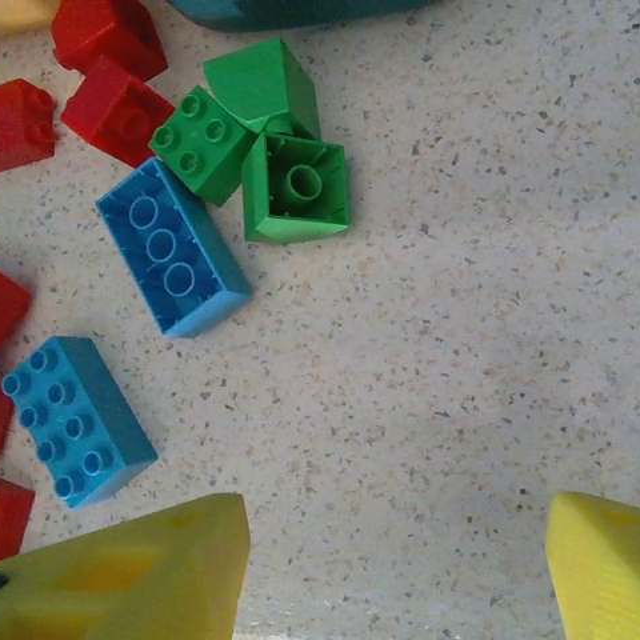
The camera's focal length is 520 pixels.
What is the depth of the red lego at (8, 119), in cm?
23.0
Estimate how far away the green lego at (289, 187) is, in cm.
19.2
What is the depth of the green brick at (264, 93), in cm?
18.7
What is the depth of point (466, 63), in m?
0.197
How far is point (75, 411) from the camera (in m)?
0.204
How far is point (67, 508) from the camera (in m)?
0.224
